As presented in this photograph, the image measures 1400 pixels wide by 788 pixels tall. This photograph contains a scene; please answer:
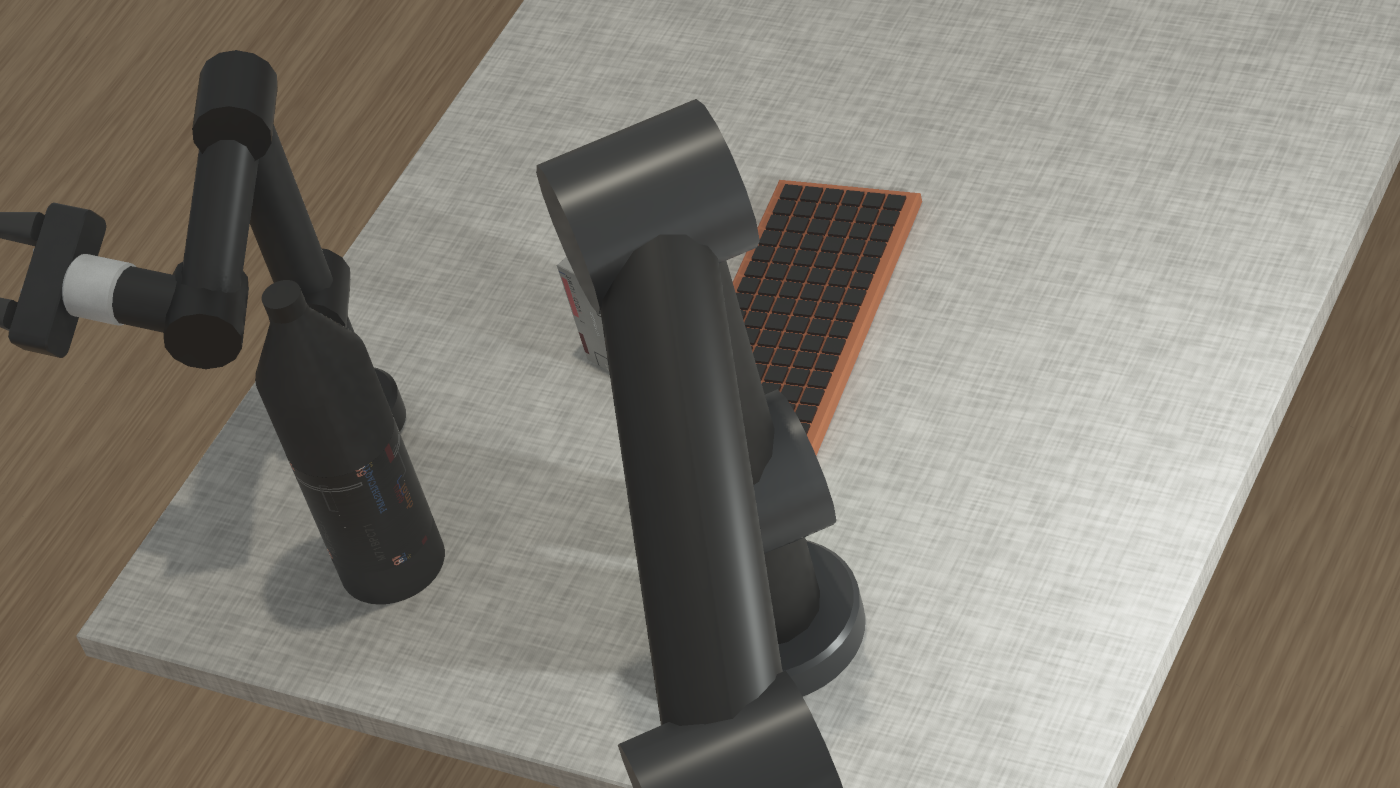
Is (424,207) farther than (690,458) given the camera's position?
Yes

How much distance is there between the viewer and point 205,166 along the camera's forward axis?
247.4cm

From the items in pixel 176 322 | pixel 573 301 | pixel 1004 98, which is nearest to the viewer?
pixel 176 322

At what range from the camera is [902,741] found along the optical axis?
240.4cm

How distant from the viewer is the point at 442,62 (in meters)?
4.389

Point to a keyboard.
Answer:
(819, 288)

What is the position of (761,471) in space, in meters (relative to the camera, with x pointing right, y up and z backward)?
(0.044, -0.056, -2.325)

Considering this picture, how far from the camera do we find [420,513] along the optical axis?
8.429ft

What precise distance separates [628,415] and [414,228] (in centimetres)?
81.9

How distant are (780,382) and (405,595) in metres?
0.352

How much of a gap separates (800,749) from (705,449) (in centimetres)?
20.7

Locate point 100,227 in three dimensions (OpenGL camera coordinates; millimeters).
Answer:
(-473, 131, -2560)

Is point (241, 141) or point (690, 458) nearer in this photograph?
point (690, 458)

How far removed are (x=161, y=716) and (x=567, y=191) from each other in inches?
67.37

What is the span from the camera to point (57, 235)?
99.87 inches

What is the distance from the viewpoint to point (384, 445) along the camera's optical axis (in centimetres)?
249.9

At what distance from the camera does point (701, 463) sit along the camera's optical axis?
2104 mm

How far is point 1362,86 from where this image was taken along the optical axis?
278.3 cm
